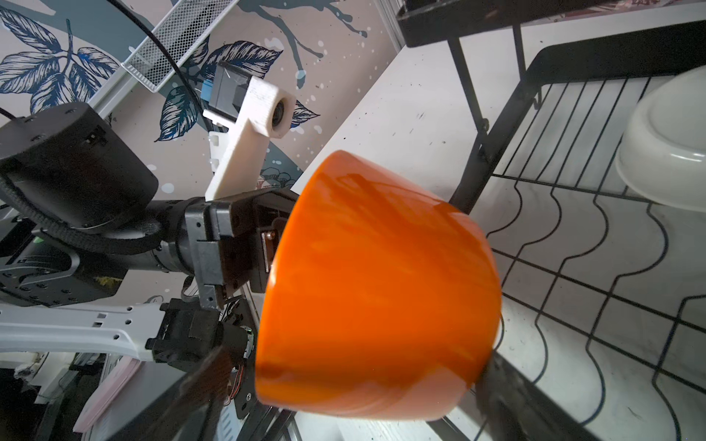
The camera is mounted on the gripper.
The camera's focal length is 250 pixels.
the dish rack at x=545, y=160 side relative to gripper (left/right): Right
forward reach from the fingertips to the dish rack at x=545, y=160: 0.216 m
